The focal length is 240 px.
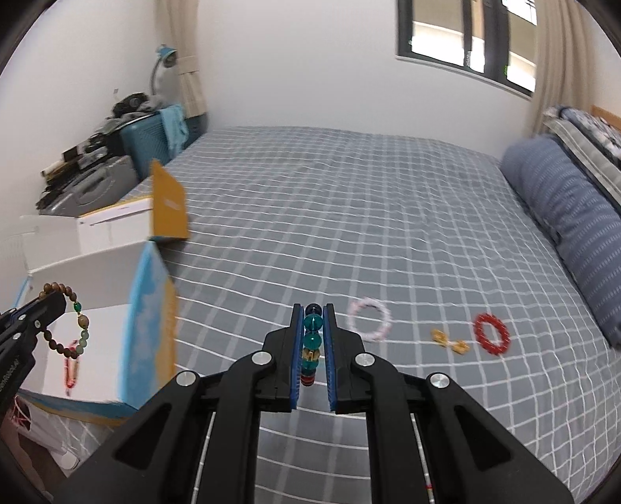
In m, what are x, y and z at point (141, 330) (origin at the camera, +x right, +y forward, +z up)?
(-0.186, 0.209, -0.085)

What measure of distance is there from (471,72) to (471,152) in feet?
1.299

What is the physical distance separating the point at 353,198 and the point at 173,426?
2.119 feet

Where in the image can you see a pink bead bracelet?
(368, 319)

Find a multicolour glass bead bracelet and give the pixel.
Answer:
(312,346)

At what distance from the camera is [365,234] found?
0.509 meters

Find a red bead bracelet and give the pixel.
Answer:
[491,335]

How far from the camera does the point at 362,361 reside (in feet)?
0.245

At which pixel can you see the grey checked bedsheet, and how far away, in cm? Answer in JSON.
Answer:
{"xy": [349, 217], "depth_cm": 56.8}

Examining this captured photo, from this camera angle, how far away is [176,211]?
42.1 centimetres

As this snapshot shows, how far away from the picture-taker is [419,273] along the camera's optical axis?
16.20 inches

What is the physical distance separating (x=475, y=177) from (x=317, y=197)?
0.639 meters

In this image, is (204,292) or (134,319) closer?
(134,319)

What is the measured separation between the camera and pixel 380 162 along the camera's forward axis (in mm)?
820

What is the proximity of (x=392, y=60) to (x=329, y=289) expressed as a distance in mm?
1020

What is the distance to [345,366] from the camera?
0.250ft

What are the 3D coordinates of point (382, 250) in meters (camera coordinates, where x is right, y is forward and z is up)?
(0.143, 0.467, 0.003)

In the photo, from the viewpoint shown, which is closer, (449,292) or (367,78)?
(449,292)

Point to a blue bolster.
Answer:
[565, 217]

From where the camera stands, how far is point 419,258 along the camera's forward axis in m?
0.444

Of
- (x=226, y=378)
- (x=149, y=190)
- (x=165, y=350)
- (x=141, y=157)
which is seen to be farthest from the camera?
(x=141, y=157)

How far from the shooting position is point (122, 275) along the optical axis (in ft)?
0.995
